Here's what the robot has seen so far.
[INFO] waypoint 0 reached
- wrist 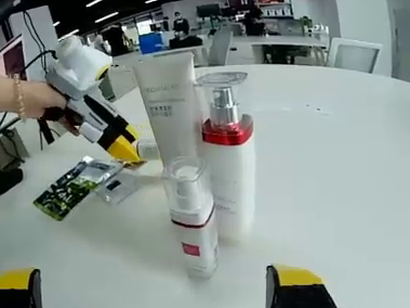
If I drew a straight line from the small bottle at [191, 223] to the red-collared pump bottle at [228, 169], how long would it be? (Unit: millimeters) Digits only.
54
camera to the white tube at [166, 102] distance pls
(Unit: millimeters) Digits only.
191
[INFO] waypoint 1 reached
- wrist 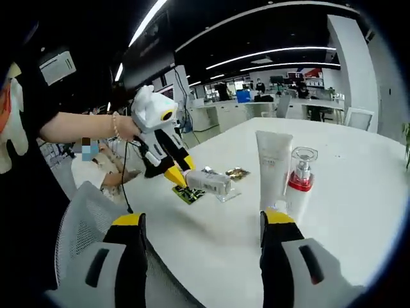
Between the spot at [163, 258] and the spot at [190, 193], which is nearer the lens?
spot at [163, 258]
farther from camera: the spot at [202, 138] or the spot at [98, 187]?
spot at [202, 138]
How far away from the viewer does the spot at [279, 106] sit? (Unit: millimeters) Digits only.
1864
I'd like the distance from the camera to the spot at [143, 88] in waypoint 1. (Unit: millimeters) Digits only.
204
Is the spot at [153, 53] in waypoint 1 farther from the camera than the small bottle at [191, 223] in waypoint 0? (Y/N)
Y
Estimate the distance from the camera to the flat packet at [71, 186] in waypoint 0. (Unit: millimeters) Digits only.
359
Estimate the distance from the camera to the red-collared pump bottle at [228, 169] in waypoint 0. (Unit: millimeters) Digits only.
186
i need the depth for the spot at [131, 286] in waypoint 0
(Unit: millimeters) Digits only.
197
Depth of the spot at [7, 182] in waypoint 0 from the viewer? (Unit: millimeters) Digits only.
388
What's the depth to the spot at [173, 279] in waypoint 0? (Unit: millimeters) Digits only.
203
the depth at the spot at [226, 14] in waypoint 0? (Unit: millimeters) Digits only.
4705
